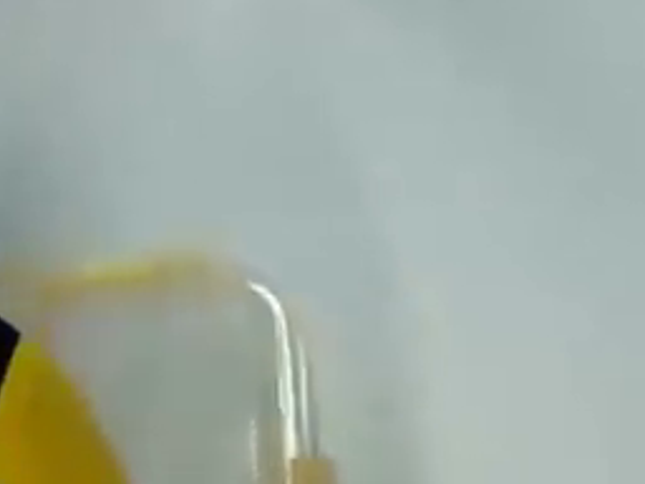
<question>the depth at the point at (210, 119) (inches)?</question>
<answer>Around 10.4 in</answer>
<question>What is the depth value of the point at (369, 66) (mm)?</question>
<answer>Around 282 mm</answer>
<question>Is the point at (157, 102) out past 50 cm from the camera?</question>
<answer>Nope</answer>
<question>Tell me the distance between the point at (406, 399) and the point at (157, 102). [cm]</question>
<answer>Around 19.6 cm</answer>
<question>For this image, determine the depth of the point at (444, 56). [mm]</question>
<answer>Around 288 mm</answer>
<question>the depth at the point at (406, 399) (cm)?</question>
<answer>Around 19.6 cm</answer>
